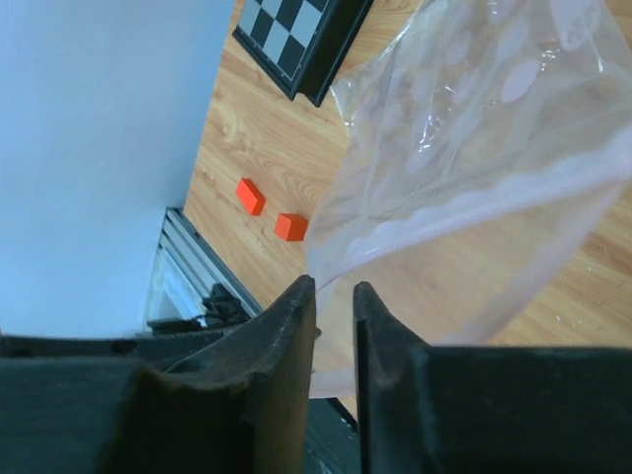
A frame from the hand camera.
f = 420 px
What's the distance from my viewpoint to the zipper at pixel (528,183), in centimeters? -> 26.5 centimeters
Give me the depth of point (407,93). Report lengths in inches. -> 14.4 inches
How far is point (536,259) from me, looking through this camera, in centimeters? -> 29.2 centimeters
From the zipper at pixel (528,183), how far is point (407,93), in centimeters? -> 14.8 centimeters
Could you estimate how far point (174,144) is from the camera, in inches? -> 27.9 inches
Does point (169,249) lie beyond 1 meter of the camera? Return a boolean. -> False
